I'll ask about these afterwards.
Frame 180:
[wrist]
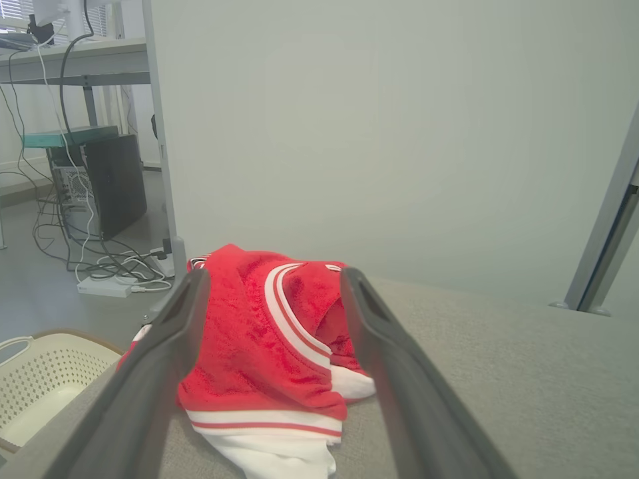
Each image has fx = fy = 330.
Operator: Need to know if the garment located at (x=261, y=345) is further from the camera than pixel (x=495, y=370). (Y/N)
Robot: N
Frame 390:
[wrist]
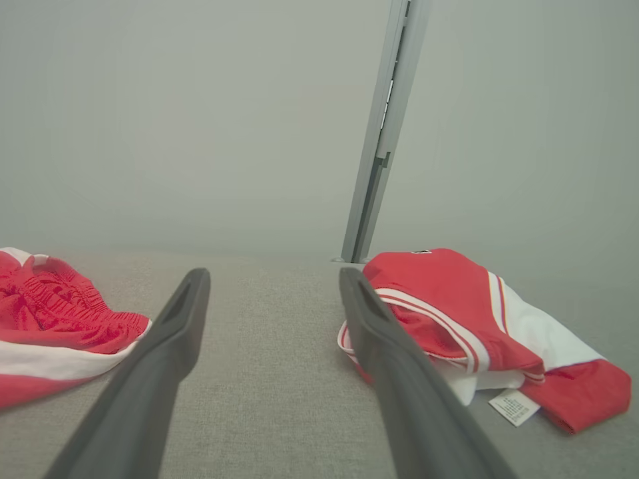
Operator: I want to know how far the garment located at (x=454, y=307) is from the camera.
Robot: 29.6 cm
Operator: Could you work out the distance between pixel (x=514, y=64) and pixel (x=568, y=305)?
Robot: 49.2 cm
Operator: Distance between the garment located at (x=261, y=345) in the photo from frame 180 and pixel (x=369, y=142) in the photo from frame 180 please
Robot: 56.4 cm
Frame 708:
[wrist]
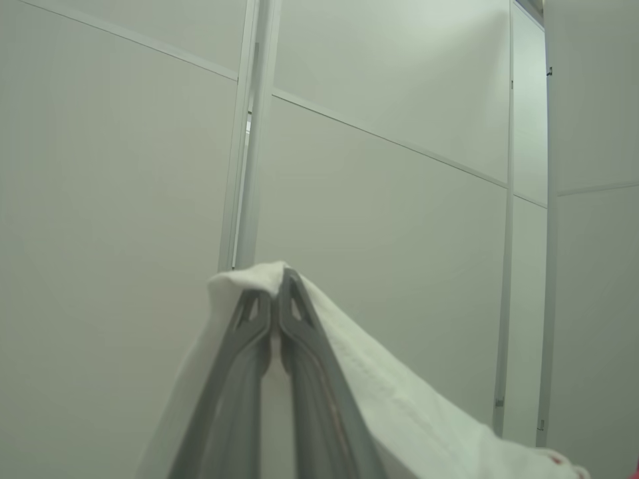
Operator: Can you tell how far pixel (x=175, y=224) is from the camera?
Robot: 56.7 cm
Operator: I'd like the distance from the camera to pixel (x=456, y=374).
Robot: 94.8 cm
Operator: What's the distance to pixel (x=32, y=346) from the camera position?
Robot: 41.9 cm
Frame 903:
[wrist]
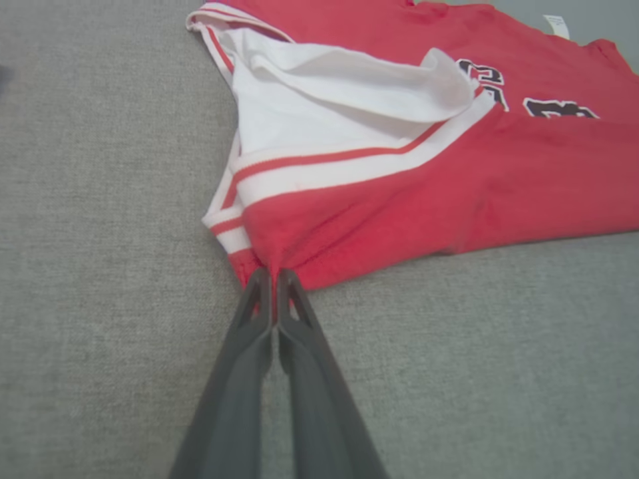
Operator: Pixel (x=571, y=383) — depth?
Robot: 14.8 cm
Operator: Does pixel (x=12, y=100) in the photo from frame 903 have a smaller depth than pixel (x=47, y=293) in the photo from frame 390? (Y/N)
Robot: Y
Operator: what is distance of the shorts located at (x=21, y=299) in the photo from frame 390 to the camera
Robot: 24.9 cm
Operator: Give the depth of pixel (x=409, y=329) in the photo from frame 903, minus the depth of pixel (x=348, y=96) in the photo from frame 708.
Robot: -66.7 cm
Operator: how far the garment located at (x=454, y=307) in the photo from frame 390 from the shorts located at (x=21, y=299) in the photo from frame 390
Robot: 37.8 cm
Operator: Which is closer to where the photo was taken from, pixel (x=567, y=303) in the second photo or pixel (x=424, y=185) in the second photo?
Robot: Pixel (x=567, y=303) in the second photo
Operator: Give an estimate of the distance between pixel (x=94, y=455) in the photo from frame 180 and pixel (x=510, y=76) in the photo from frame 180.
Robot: 73.4 cm
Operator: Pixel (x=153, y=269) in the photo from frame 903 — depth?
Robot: 11.0 cm
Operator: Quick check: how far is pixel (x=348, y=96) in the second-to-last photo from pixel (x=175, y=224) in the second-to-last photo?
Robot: 50.8 cm
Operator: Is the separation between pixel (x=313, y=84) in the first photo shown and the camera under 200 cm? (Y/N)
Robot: Y
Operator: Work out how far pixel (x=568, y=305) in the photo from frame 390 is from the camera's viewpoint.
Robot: 48.3 cm
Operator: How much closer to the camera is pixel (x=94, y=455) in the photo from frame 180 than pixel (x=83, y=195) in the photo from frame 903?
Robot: 6.6 cm
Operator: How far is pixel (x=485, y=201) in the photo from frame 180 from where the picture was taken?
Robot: 67.7 cm
